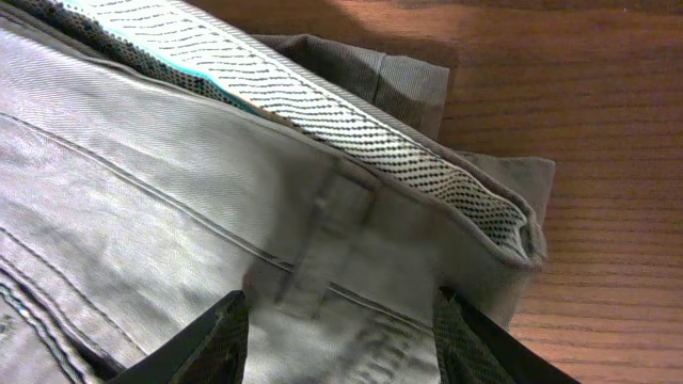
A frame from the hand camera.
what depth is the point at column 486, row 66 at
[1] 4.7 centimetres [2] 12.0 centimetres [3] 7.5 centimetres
[2]
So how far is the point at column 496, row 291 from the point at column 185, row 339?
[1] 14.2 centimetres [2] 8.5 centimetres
[2]
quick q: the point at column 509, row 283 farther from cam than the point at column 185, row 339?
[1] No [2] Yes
[2]
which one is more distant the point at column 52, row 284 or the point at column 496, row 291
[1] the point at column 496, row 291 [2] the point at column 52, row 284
[2]
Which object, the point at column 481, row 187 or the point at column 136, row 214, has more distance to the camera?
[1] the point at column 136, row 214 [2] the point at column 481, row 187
[1]
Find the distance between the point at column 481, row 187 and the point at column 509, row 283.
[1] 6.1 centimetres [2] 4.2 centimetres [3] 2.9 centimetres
[3]
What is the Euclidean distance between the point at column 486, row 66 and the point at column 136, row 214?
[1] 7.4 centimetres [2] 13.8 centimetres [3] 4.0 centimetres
[2]
